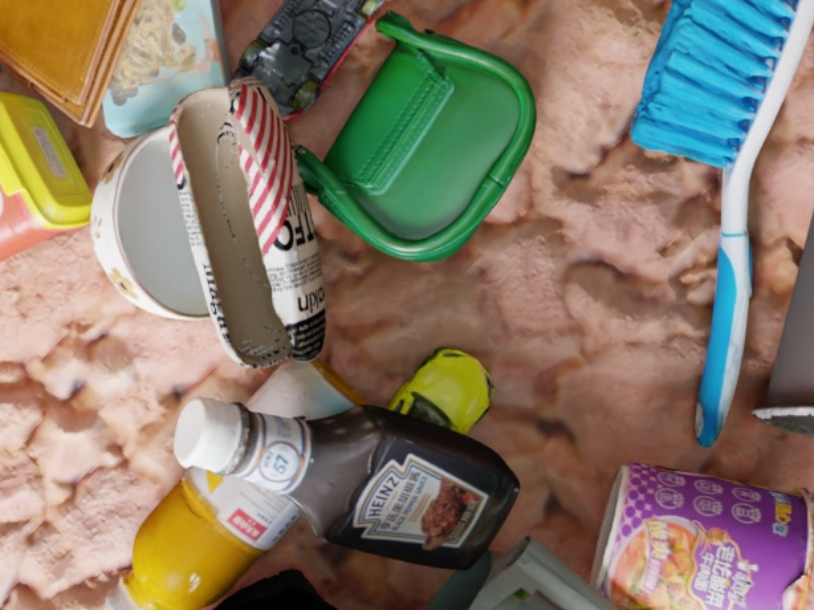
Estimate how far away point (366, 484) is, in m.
0.636
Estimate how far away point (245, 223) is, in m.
0.653
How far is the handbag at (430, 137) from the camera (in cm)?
71.0
